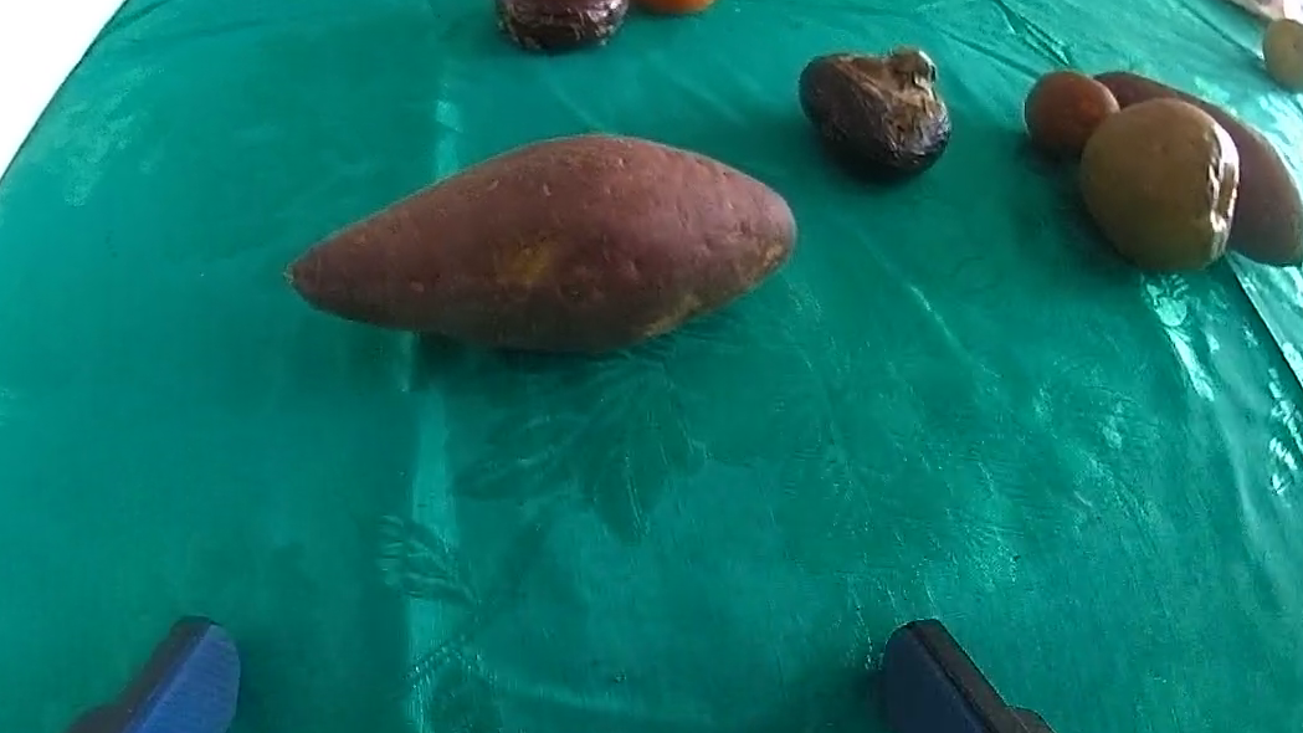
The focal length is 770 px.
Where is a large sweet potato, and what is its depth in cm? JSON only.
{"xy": [548, 257], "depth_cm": 12.2}
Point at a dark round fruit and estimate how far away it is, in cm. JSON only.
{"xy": [560, 3], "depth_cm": 20.3}
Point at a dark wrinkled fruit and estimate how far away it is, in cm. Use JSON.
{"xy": [877, 111], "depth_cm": 16.6}
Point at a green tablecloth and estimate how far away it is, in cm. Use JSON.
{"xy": [567, 580], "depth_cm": 12.0}
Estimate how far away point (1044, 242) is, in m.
0.17
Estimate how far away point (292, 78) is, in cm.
21.1
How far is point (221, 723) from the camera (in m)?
0.10
